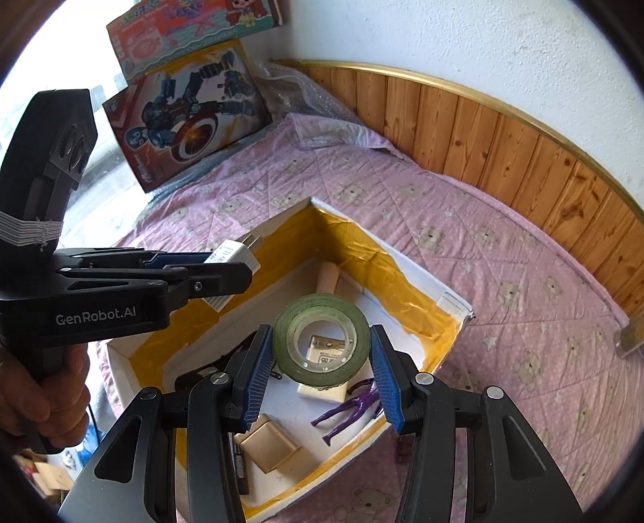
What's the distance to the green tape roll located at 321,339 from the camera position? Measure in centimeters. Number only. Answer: 28.6
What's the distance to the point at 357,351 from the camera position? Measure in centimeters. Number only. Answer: 10.9
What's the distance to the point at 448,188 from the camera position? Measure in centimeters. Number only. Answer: 48.9
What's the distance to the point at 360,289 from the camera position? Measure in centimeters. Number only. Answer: 34.1
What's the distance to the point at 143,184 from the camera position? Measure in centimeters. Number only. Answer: 54.5
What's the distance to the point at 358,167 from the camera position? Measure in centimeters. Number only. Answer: 53.7
